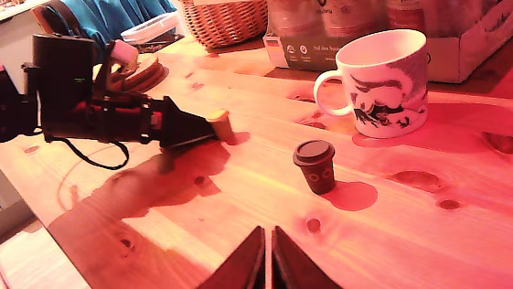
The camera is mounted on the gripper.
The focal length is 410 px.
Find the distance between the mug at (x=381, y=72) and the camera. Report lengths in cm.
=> 37.8 centimetres
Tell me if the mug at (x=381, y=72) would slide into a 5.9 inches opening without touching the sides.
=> yes
